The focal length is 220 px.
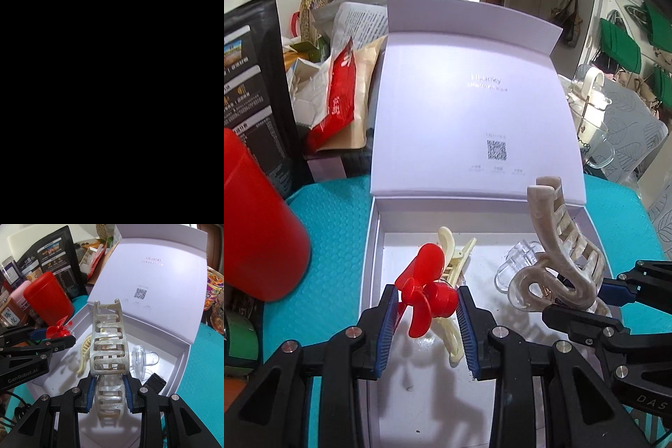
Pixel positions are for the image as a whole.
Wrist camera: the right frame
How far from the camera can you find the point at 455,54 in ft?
0.63

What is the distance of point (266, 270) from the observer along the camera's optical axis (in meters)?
0.13

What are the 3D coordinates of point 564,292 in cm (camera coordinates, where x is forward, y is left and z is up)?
(11.1, -7.0, -3.9)

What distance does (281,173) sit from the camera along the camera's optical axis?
186 mm

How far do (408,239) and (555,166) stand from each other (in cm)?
17.0

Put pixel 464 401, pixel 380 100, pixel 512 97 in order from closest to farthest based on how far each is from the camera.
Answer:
pixel 464 401, pixel 380 100, pixel 512 97

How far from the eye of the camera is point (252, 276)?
0.12 metres

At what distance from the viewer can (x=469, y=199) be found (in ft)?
0.61

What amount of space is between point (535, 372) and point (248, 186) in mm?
194

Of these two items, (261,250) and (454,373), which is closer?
(261,250)

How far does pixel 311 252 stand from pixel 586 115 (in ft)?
1.59

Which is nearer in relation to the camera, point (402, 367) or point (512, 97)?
point (402, 367)

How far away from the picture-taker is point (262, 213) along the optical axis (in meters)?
0.12

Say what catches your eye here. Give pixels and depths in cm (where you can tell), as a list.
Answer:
- red can [231,215]
- red fan [425,295]: 10.5 cm
- yellow clip [455,256]: 17.5 cm
- teal mat [333,250]: 19.7 cm
- open white box [375,250]: 16.9 cm

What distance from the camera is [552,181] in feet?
0.37

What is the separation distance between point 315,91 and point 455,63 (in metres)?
0.16

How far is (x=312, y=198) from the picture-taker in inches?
8.76

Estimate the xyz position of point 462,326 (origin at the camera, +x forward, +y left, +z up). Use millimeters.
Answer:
(97, -8, -50)
